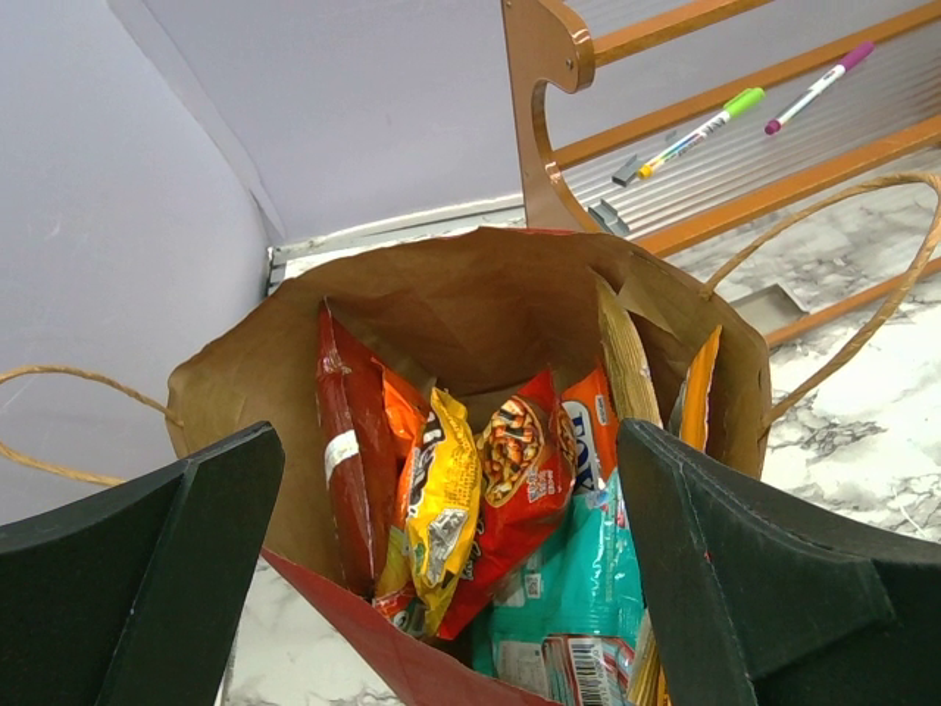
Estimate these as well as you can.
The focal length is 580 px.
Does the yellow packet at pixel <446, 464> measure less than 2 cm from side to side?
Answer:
No.
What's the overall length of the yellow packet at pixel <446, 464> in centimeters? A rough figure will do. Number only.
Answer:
12
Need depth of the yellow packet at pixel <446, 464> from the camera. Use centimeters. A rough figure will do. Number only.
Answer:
30
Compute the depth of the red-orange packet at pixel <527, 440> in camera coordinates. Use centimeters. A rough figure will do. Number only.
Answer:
30
